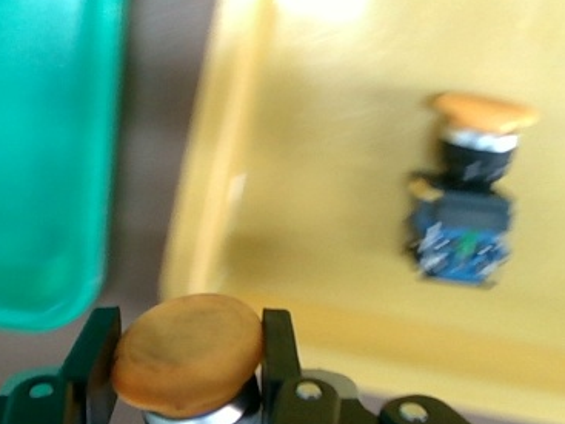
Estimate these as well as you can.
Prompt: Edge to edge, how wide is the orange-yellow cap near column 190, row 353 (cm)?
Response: 3.5cm

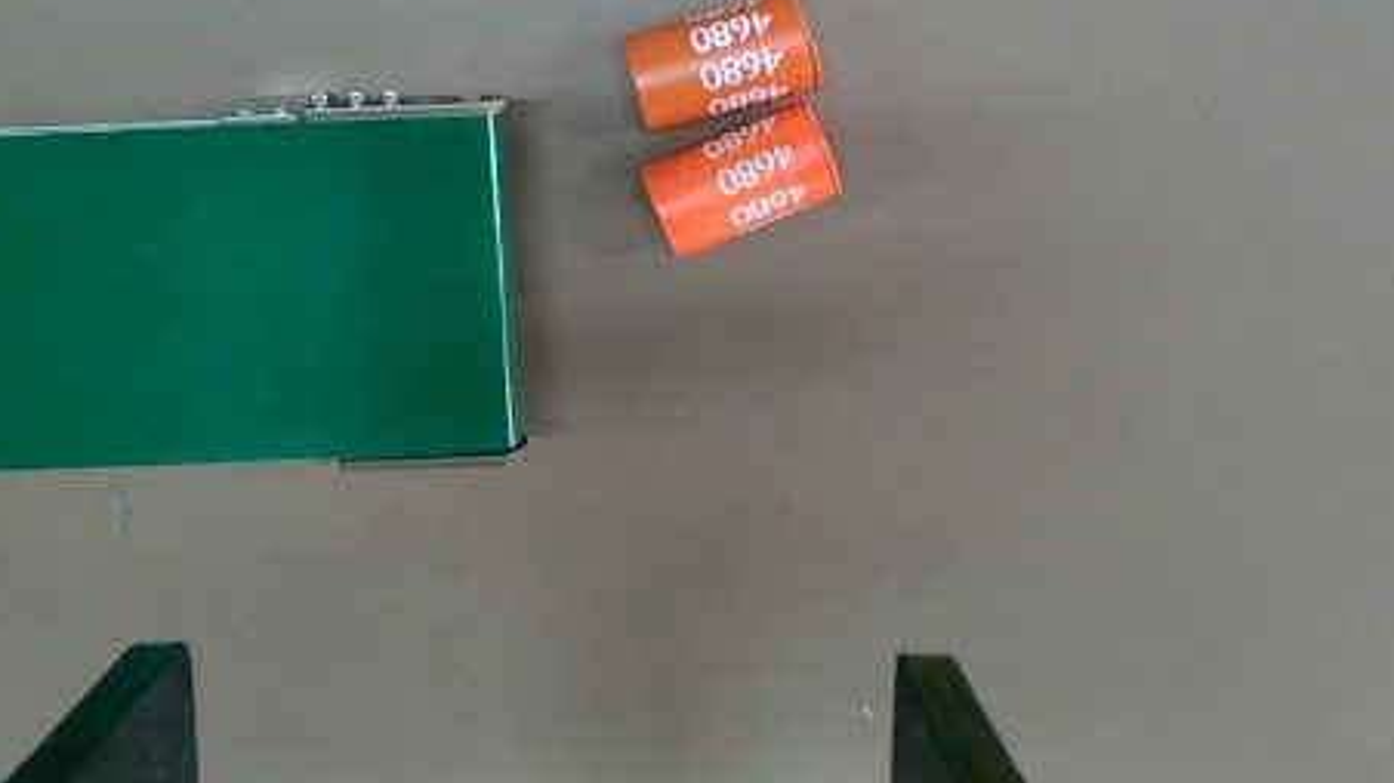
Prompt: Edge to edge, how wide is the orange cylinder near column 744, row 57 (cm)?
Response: 4.3cm

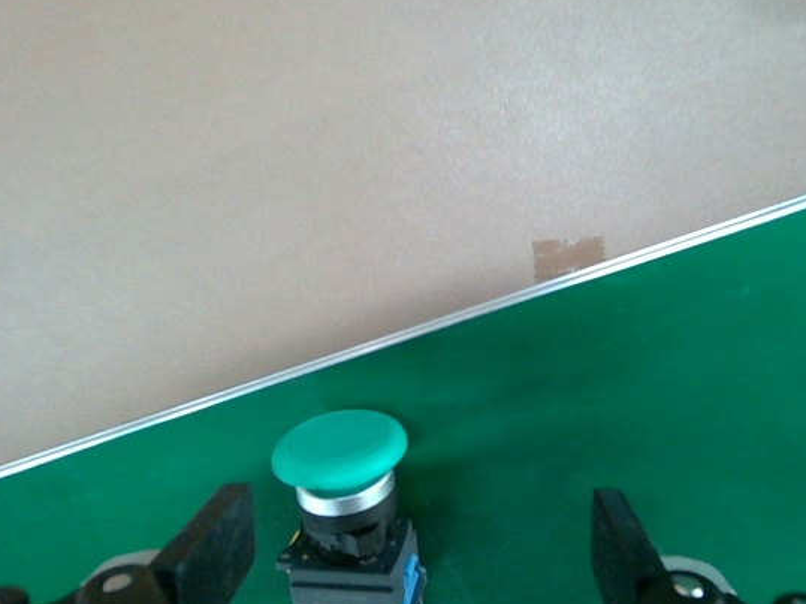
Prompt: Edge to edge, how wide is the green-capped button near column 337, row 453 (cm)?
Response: 3.9cm

